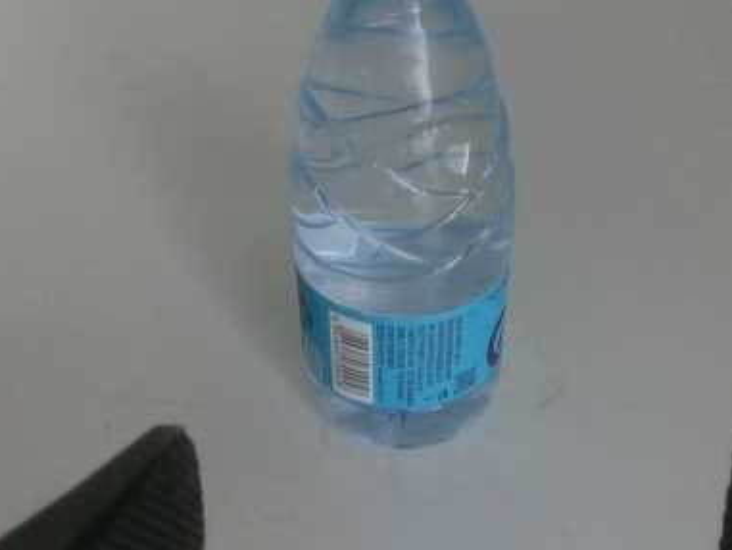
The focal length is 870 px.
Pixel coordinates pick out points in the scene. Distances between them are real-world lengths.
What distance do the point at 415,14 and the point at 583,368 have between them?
0.533 ft

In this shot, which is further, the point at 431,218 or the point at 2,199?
the point at 2,199

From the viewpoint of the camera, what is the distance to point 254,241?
0.370 meters

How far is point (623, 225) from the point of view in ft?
1.244

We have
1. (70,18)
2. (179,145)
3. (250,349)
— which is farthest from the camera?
(70,18)

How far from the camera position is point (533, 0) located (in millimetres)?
568

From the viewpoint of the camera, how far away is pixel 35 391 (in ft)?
1.011

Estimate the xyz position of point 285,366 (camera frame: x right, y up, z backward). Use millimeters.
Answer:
(-29, -33, -316)

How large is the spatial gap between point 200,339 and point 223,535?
0.278 ft

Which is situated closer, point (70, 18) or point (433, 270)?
point (433, 270)

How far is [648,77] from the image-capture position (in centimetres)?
48.6

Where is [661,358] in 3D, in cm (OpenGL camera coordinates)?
(11.0, -3.1, -31.8)

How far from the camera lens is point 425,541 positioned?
0.262 metres

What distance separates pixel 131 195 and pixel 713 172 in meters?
0.274

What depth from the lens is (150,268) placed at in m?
0.357

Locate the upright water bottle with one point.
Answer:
(396, 195)

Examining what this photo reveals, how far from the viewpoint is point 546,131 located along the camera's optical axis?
0.440m
